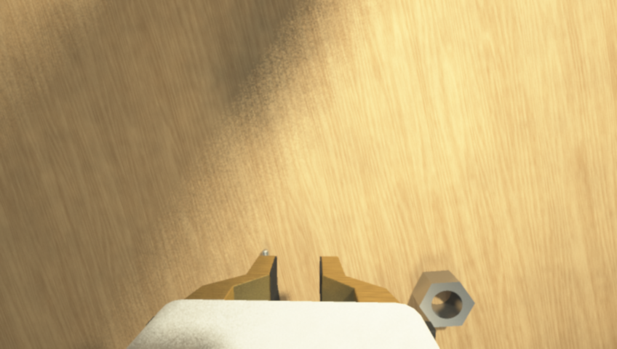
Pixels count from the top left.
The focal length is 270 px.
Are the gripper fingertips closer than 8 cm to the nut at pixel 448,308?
no
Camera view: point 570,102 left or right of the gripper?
I'd say right.
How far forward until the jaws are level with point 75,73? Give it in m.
0.098 m or so.
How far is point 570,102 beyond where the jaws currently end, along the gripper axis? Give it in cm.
Approximately 8.2 cm.
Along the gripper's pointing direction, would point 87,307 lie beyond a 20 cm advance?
no
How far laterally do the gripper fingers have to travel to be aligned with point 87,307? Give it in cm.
Something like 21.4 cm left.
